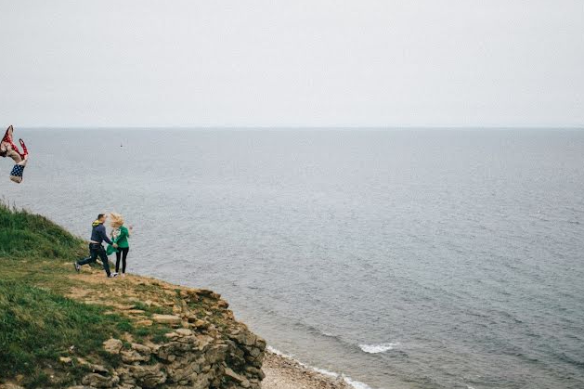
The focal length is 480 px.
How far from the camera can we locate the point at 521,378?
99.3 ft

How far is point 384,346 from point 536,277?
2222 centimetres

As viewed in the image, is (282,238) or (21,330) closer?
(21,330)

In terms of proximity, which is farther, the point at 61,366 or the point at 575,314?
the point at 575,314

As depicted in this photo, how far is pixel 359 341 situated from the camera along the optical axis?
36260mm

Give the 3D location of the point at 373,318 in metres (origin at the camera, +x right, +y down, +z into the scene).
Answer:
(6.86, 10.36, 39.71)

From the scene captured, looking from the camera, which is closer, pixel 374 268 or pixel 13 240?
pixel 13 240

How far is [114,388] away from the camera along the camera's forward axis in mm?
12690

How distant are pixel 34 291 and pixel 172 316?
4.27m

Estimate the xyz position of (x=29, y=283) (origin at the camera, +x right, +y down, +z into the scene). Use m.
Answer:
(-8.61, 2.94, 16.48)

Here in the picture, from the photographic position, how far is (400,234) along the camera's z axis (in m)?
67.5

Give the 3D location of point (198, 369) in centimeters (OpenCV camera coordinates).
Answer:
(-275, 519, 1456)

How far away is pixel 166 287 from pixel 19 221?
10939 millimetres

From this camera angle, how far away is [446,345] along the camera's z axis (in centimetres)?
3478

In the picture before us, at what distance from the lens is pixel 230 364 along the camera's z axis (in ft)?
53.1

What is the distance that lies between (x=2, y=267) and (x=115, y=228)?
16.9 ft

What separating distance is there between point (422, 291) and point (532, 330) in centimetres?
1096

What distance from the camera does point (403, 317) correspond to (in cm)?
3976

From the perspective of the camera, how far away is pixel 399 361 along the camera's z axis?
108 feet

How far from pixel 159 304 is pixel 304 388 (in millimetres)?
16653

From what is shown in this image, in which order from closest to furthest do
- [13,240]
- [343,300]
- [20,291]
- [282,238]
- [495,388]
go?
1. [20,291]
2. [13,240]
3. [495,388]
4. [343,300]
5. [282,238]

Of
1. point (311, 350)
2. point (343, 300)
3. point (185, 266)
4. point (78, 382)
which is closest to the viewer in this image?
point (78, 382)

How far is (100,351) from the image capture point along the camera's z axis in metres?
13.2
